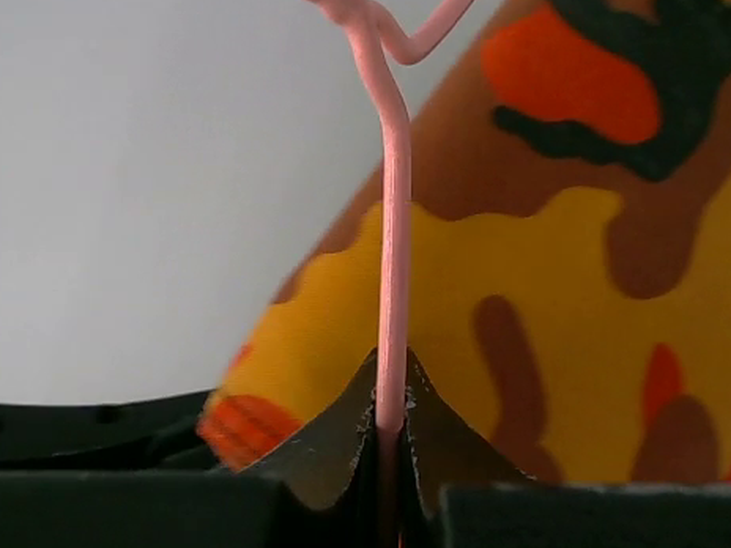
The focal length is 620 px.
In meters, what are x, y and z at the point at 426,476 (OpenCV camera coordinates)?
(0.008, 0.025, 0.076)

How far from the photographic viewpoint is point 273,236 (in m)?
0.671

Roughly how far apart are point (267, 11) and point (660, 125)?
0.494 meters

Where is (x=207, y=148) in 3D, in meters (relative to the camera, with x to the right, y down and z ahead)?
(-0.154, -0.122, 0.613)

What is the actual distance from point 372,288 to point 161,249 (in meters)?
0.530

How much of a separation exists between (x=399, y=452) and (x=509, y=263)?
0.078 meters

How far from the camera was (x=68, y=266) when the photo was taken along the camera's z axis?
612mm

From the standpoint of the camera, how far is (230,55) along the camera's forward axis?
1.927 ft

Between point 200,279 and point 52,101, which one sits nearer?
point 52,101

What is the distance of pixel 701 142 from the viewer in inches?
6.75

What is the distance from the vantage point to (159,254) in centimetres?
63.8

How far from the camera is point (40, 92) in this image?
1.794 feet

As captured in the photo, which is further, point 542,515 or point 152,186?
point 152,186

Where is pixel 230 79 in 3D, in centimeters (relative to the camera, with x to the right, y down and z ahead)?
(-12.8, -18.6, 59.5)

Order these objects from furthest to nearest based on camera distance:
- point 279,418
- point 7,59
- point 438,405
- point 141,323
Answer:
point 141,323 → point 7,59 → point 279,418 → point 438,405

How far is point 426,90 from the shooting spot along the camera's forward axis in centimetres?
65.6

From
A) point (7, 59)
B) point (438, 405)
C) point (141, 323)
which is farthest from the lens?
point (141, 323)

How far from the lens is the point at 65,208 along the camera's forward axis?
0.591m

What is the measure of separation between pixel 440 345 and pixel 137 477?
11.5 centimetres

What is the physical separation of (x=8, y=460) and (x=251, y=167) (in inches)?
19.14

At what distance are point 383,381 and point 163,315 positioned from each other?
58.7 centimetres

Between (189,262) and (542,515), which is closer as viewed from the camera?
(542,515)

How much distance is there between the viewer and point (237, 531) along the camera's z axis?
0.033 metres
